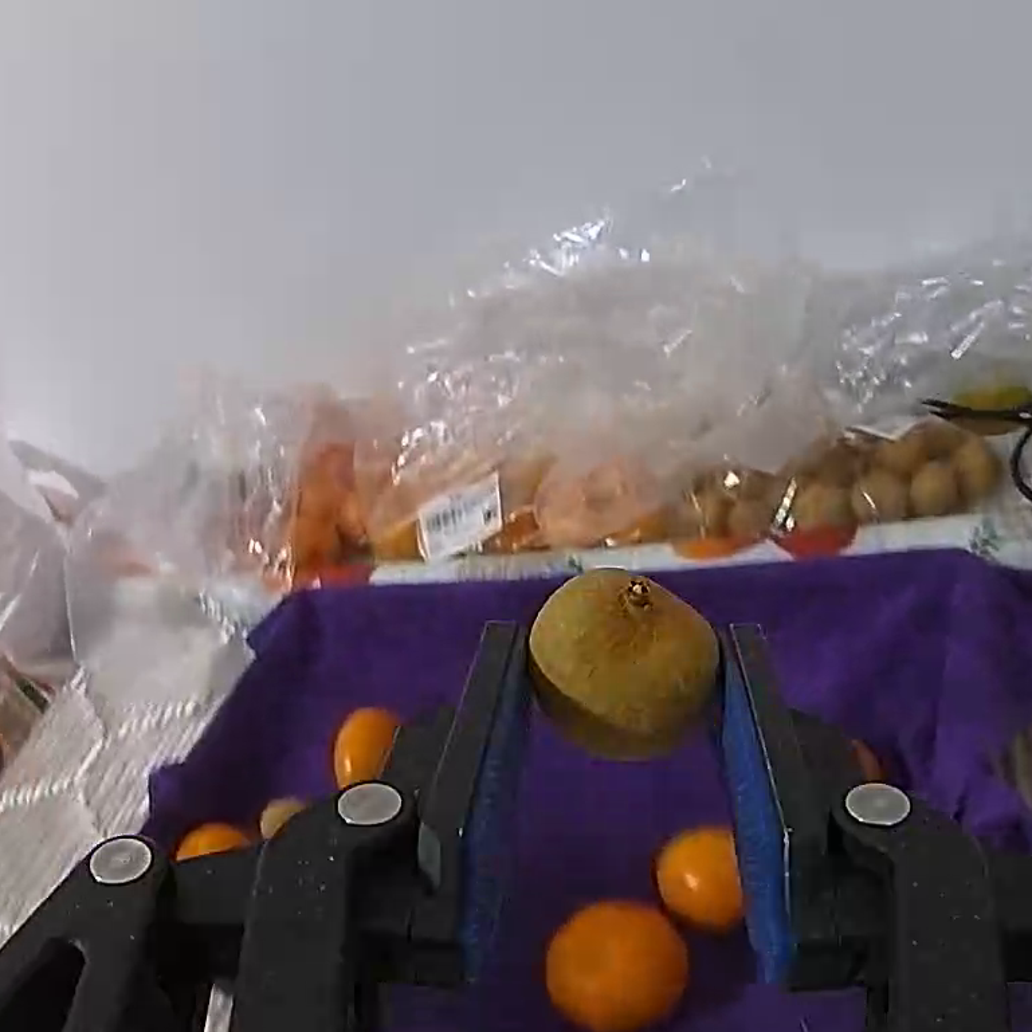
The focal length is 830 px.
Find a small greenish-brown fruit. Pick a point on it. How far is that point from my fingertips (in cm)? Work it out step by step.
Where the fingertips would meet: pixel (628, 663), depth ≈ 12.9 cm
Small greenish-brown fruit: pixel (624, 664), depth ≈ 10.8 cm
Forward = object depth − fingertip depth = 10.8 − 12.9 = -2.1 cm
Right of the fingertips ≈ -0.1 cm
Down from the fingertips ≈ -0.6 cm
Distance = √(forward² + right² + down²) = √((-2.1)² + (-0.1)² + (-0.6)²) = 2.2 cm
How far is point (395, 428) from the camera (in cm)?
46.6
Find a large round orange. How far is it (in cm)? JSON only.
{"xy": [617, 962], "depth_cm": 19.9}
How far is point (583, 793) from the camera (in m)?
0.293
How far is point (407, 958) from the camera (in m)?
0.065
